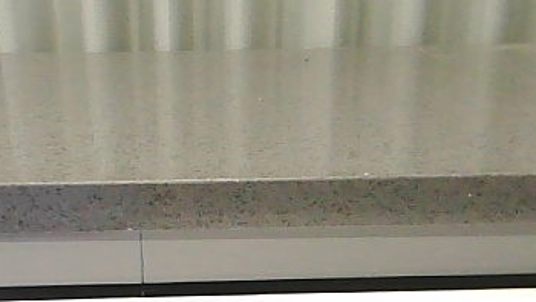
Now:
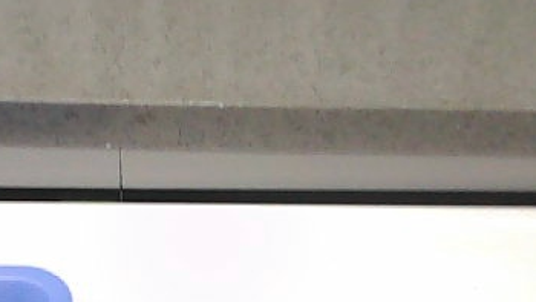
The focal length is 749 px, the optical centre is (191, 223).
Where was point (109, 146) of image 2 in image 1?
[131, 231]
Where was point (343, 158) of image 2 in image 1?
[362, 235]
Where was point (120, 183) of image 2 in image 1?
[142, 276]
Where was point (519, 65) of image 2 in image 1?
[521, 148]
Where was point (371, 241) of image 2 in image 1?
out of view
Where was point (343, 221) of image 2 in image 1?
[369, 299]
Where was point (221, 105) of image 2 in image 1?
[237, 181]
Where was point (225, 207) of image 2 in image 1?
[248, 293]
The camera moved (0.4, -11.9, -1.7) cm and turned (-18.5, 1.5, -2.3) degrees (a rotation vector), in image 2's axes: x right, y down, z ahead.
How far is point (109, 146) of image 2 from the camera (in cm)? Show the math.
Same point in image 1: (131, 231)
Lens distortion: small
Without the rotation = (131, 231) rotated by (18.5, -1.5, 2.3) degrees = (112, -22)
Disparity in y = -22 - 146 = -168 px
Pixels from centre = -22 - 223 = -245 px
Depth = (focal length * move down - pixels from centre * move ahead) / disparity = (749 * (-11.9) - (-245) * (-1.7)) / (-168) = (-8913.1 - 416.5) / (-168) = -9329.6 / (-168) = 55.5 cm
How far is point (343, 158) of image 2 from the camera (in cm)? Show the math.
Same point in image 1: (362, 235)
Lens distortion: small
Without the rotation = (362, 235) rotated by (18.5, -1.5, 2.3) degrees = (353, -7)
Disparity in y = -7 - 158 = -165 px
Pixels from centre = -7 - 223 = -230 px
Depth = (focal length * move down - pixels from centre * move ahead) / disparity = (749 * (-11.9) - (-230) * (-1.7)) / (-165) = (-8913.1 - 391) / (-165) = -9304.1 / (-165) = 56.4 cm
